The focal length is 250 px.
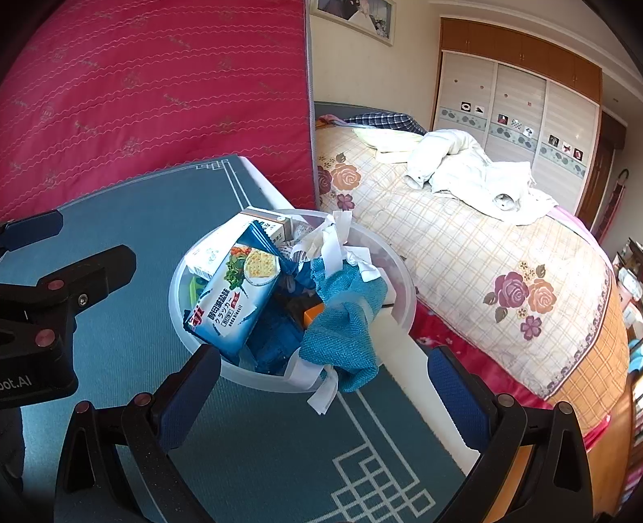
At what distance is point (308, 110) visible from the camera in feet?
2.617

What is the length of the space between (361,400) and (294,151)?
83.2 centimetres

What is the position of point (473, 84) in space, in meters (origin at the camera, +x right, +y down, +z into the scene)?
(1.986, -2.364, 2.223)

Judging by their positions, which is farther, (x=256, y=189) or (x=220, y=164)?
(x=220, y=164)

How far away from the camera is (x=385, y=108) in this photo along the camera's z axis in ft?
7.152

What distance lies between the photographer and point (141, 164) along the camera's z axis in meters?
0.571

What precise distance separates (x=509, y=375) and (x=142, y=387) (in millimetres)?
969

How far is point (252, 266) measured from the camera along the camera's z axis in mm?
181

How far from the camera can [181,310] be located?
0.177m

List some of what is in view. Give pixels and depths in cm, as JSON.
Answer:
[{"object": "blue cracker packet", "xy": [237, 294], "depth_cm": 17.1}, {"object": "teal knitted cloth", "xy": [343, 323], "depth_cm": 13.5}, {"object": "teal table mat", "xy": [257, 429], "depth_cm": 14.4}, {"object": "translucent round bowl", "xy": [398, 277], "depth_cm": 24.1}, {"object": "white medicine box", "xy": [209, 253], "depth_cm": 21.8}]

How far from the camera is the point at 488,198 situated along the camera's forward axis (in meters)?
0.754

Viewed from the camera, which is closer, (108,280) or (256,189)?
(108,280)

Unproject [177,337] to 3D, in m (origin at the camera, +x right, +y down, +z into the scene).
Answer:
(-0.131, 0.067, 0.193)

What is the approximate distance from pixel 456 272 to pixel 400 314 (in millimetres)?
696

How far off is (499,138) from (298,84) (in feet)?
9.954

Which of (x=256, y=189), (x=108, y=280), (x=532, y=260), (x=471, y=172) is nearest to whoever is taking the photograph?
(x=108, y=280)

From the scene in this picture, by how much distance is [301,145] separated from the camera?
32.73 inches

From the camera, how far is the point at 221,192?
1.408 ft
